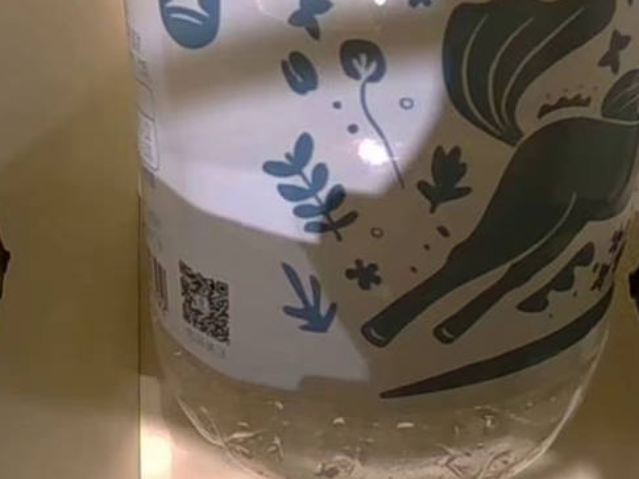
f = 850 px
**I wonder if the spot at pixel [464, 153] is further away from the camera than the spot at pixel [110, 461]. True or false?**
false

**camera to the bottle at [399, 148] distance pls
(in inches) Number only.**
3.6

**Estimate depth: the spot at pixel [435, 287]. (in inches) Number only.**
4.0

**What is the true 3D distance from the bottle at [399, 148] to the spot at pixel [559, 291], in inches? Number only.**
1.2

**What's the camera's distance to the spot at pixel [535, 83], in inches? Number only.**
3.6

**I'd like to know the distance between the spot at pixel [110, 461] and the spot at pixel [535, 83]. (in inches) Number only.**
5.4

